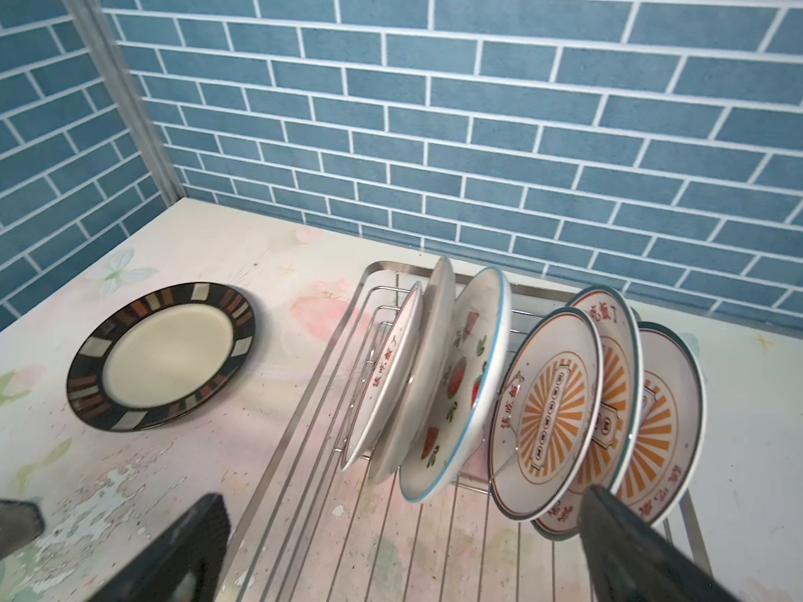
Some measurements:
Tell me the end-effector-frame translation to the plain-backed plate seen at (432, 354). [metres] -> right 0.026 m / down 0.057 m / forward 0.147 m
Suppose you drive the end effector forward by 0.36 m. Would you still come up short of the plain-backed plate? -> no
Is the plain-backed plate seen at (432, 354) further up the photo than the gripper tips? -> yes
